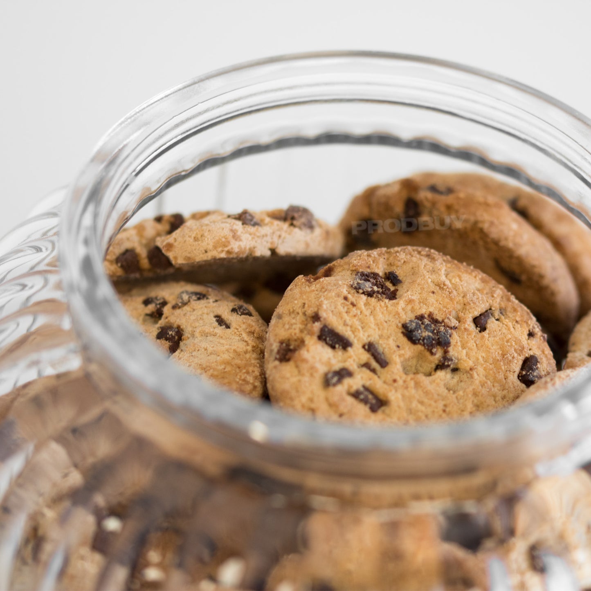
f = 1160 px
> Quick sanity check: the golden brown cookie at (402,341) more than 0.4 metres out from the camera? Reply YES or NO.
NO
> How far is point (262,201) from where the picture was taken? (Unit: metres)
0.306
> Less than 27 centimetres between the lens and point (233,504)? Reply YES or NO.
YES
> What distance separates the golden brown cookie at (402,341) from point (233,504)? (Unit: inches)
2.0
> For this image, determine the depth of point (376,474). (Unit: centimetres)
19.5
